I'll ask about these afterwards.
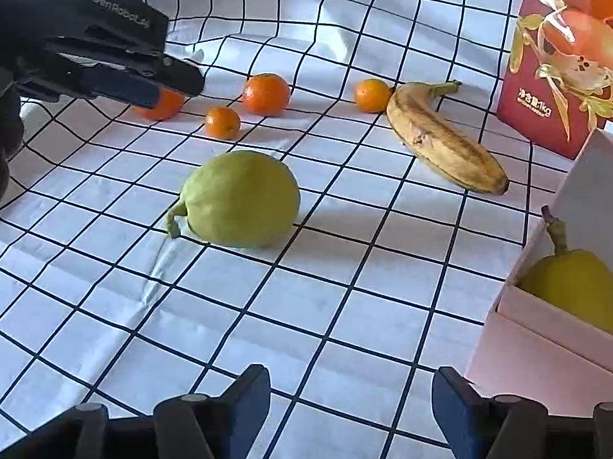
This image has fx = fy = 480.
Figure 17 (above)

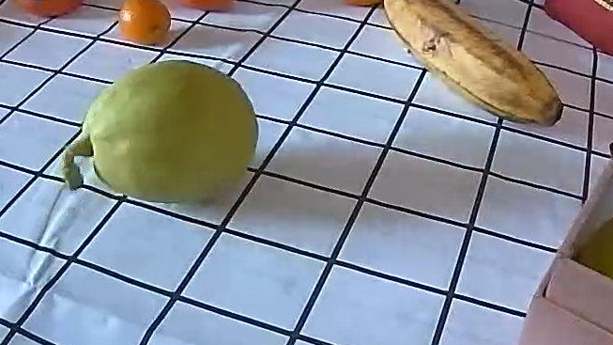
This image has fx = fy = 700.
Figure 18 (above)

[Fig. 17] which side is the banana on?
right

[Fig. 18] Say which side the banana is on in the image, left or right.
right

